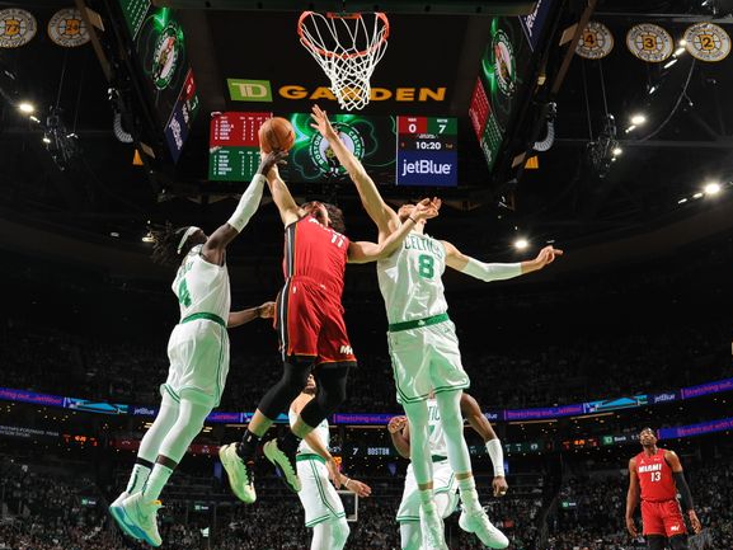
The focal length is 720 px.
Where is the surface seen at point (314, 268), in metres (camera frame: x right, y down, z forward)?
(-0.37, -0.04, 5.06)

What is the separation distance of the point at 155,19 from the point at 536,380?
90.7ft

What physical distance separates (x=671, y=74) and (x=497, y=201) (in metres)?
7.33

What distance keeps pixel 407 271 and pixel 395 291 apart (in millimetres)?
186

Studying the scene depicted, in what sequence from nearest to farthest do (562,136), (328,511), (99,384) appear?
(328,511) → (562,136) → (99,384)

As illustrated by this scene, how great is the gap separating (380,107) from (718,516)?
70.5 feet

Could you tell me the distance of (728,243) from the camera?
26.8 m

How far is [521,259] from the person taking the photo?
26486 mm

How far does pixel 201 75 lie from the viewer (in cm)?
1202

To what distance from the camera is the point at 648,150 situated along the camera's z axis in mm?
19379

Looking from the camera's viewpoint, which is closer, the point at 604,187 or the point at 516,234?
the point at 604,187

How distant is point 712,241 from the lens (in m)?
27.0

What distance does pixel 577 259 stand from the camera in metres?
29.6

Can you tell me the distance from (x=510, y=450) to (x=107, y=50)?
28432mm

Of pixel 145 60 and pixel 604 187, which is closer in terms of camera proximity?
pixel 145 60

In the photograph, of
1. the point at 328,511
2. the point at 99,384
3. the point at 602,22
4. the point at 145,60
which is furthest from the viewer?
the point at 99,384

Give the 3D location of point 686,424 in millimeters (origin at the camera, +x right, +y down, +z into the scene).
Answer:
(13212, 6193, 29547)

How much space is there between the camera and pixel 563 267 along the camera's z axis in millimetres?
30202

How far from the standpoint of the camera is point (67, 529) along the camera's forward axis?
87.9 feet

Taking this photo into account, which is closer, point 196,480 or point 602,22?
point 602,22

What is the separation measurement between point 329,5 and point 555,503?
98.0 ft

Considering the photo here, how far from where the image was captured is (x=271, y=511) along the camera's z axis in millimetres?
30524

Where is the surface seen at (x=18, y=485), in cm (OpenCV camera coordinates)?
(-1376, 834, 2819)
